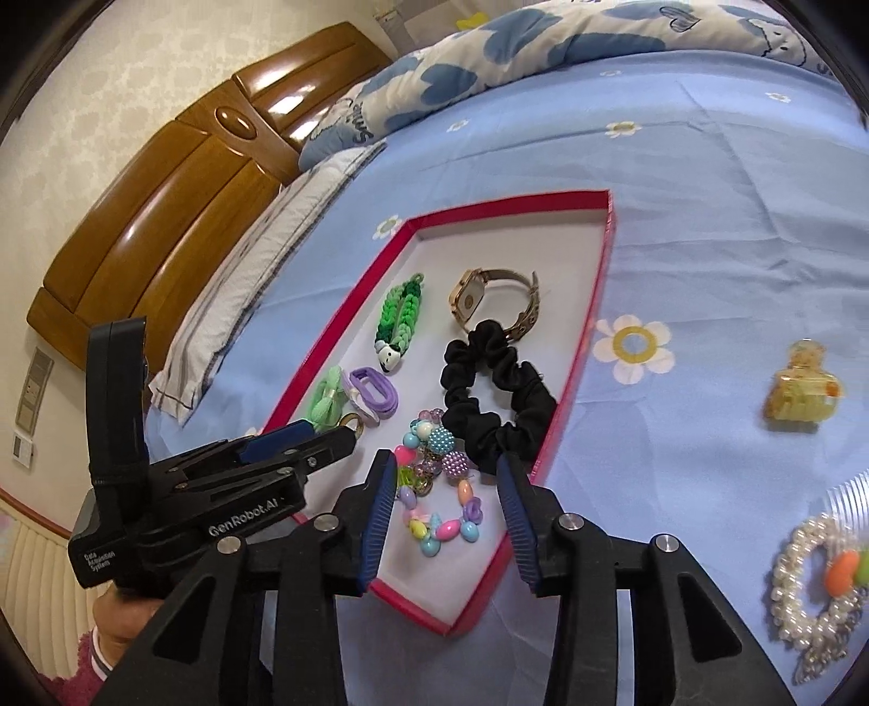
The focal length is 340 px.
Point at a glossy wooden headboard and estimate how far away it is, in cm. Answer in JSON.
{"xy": [203, 172], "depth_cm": 68.7}
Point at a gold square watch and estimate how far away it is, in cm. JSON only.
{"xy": [466, 295], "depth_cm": 22.8}
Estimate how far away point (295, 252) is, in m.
0.563
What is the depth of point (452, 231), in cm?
31.0
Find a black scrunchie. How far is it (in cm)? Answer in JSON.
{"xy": [487, 440], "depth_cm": 15.3}
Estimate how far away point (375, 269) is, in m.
0.308
